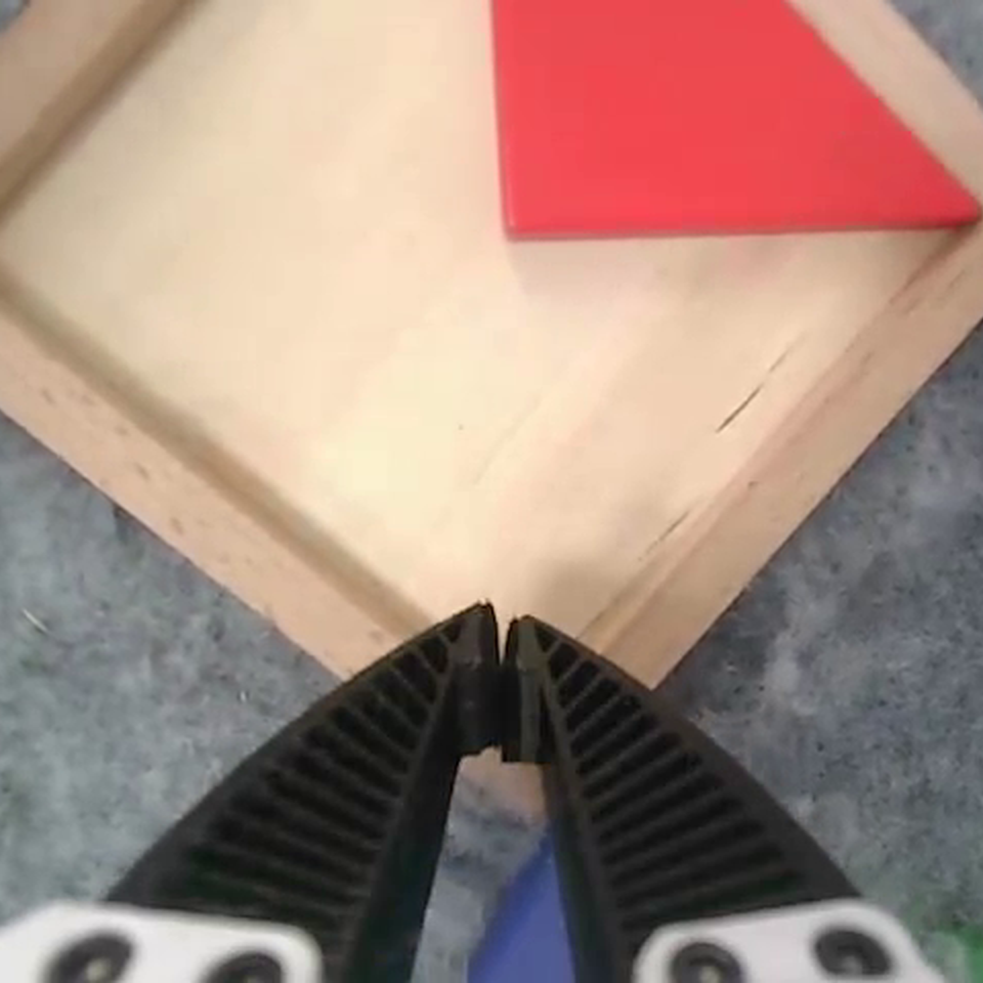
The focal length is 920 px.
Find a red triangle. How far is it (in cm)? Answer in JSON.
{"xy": [654, 113], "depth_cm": 12.7}
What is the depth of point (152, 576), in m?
0.135
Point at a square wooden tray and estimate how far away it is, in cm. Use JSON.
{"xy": [197, 230], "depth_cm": 12.9}
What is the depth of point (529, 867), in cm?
14.6
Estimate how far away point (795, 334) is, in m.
0.141
